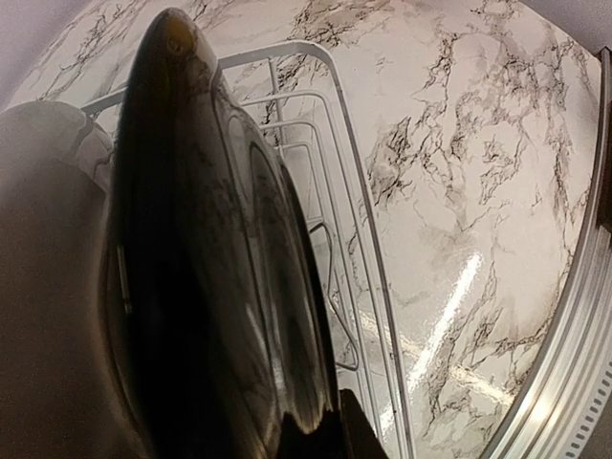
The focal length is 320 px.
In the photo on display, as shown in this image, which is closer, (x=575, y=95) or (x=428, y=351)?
(x=428, y=351)

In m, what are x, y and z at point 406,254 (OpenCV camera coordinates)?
(0.075, 0.015, 0.247)

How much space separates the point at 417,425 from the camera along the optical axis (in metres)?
0.224

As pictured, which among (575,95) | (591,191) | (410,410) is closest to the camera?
(410,410)

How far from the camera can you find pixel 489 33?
11.41 inches

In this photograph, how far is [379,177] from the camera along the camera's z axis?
25.8cm

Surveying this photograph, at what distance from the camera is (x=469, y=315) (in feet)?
0.781

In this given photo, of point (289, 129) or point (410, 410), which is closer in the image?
point (410, 410)

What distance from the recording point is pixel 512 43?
28.8cm

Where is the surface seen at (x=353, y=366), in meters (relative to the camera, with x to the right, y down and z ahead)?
(0.032, 0.100, 0.234)

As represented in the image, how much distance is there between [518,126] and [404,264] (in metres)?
0.191

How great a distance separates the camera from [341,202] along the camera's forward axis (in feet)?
0.837

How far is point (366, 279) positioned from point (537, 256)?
165 mm

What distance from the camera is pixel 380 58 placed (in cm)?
28.0

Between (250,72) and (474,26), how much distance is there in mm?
267

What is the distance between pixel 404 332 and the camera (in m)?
0.237

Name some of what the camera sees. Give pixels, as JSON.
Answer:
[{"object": "black plate", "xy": [191, 286]}]

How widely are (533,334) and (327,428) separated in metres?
0.257
